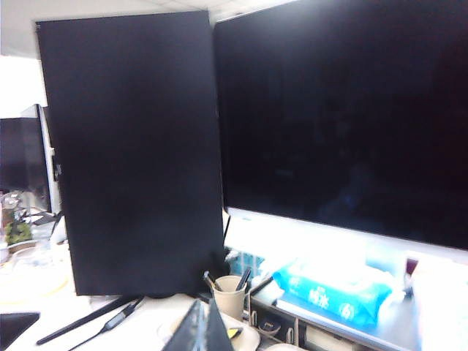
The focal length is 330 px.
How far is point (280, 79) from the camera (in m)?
0.609
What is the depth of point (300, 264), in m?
0.660
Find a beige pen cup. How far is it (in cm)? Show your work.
Position in the image: (229, 300)
Endpoints: (226, 314), (230, 276)
Apparent size = sqrt((230 - 226)^2 + (314 - 276)^2) = 38 px
True size ≈ 8.1 cm
Depth = focal length * true size / apparent size = 330 * 8.1 / 38 = 70.3 cm
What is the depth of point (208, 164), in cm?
71.9
